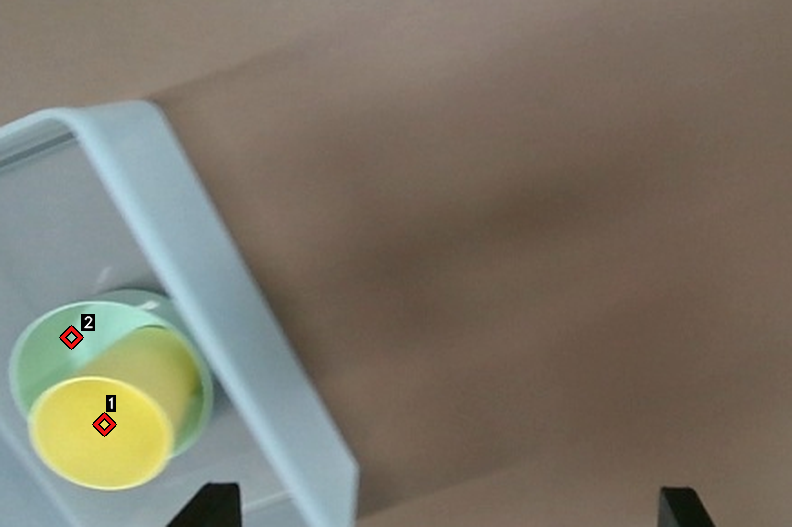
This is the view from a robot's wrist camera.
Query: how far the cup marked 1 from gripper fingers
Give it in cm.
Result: 30.2 cm.
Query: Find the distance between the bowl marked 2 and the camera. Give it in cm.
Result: 46.1 cm.
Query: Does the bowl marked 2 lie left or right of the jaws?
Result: Left.
